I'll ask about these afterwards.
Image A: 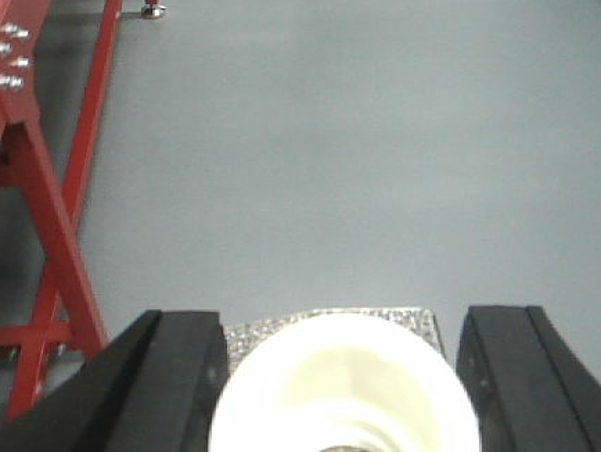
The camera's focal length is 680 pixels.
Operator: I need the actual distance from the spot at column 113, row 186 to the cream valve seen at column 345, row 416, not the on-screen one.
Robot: approx 4.9 feet
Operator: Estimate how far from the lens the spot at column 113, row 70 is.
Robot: The spot at column 113, row 70 sits about 6.5 feet away.
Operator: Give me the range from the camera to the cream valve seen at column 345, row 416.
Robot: Close to 0.7 feet.
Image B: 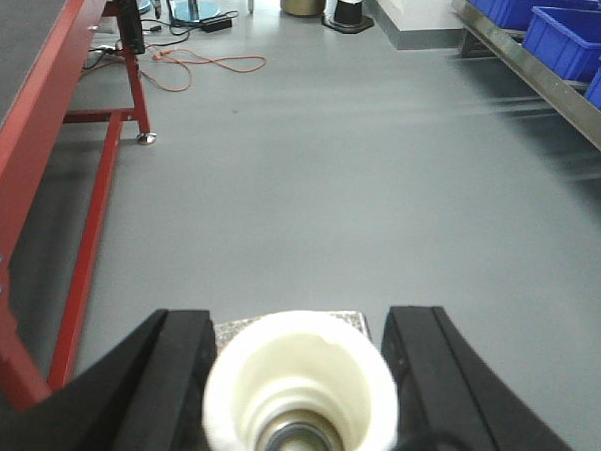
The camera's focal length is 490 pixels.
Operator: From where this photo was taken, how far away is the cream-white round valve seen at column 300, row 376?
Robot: Depth: 0.4 feet.
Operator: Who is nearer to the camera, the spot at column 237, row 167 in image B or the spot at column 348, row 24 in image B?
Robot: Should be the spot at column 237, row 167 in image B.
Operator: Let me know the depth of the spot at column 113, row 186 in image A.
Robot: Looks like 5.4 feet.
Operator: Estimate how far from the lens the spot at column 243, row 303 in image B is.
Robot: Approximately 4.7 feet.
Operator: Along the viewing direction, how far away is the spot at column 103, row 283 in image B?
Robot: Roughly 4.8 feet from the viewpoint.
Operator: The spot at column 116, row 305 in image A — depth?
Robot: Maybe 4.7 feet.
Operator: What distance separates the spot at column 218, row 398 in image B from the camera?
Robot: The depth is 0.4 feet.
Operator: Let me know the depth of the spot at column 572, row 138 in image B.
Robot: The spot at column 572, row 138 in image B sits about 7.2 feet away.
